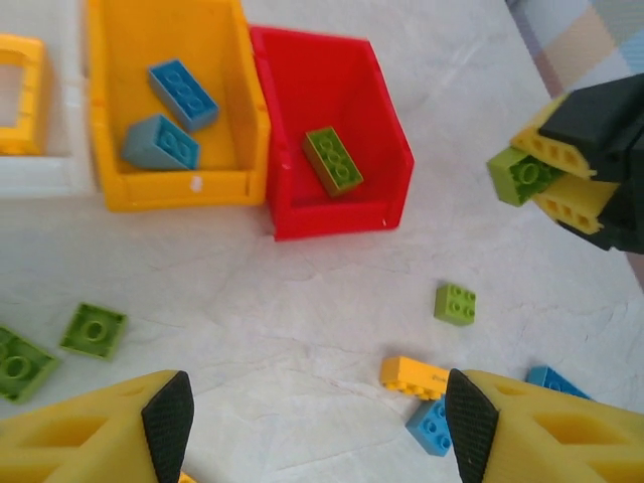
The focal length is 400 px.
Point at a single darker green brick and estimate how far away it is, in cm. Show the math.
Location: (333, 159)
Edges: (313, 131), (348, 190)
Size in the image = √((348 - 313)² + (190 - 131)²) = 69 px
Real size ≈ 6.9 cm
Distance from the camera = focal length × real size / size in the image = 400 × 6.9 / 69 = 40.0 cm
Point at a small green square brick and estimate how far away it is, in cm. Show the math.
Location: (456, 303)
Edges: (434, 302), (475, 306)
Size in the image = √((475 - 434)² + (306 - 302)²) = 41 px
Real size ≈ 3.7 cm
Distance from the camera = focal length × real size / size in the image = 400 × 3.7 / 41 = 36.1 cm
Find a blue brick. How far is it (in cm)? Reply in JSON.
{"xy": [433, 423], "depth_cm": 31.4}
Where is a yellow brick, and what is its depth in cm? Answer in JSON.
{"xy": [415, 374], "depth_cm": 31.5}
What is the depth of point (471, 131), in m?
0.50
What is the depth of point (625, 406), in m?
0.42
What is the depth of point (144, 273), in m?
0.30
